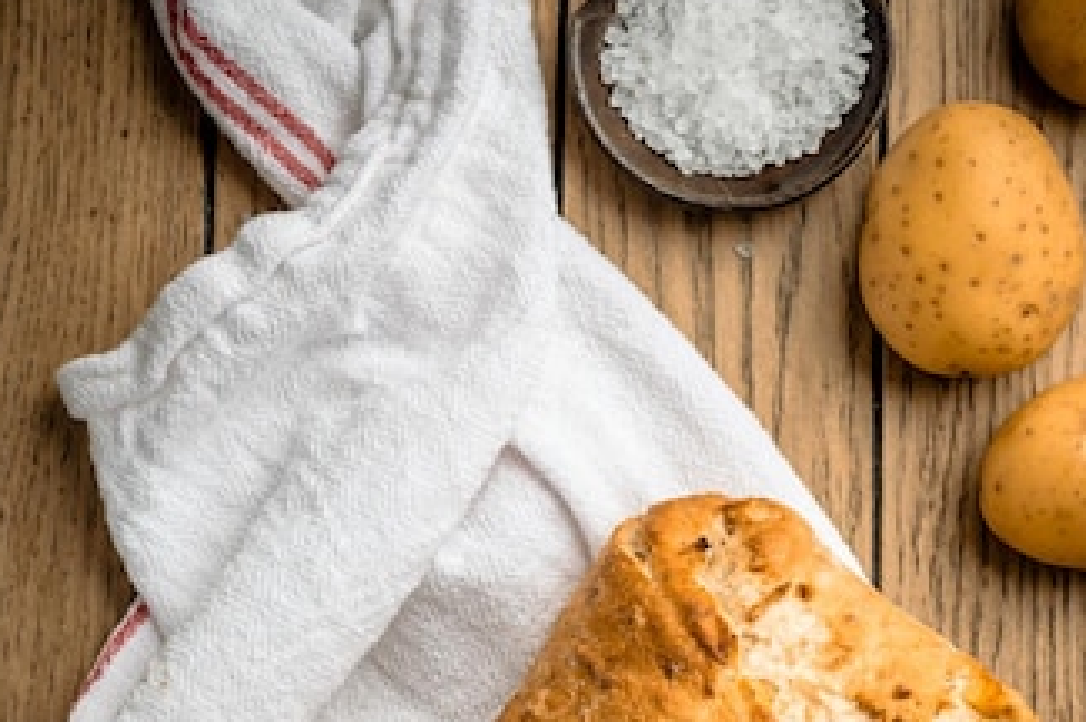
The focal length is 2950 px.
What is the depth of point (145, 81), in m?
0.894
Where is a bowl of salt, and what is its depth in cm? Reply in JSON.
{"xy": [733, 55], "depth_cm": 85.8}
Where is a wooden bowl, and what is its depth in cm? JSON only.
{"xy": [766, 178], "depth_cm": 86.7}
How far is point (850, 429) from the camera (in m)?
0.896
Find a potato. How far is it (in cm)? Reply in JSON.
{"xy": [970, 242], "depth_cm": 83.8}
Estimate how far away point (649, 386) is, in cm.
87.0
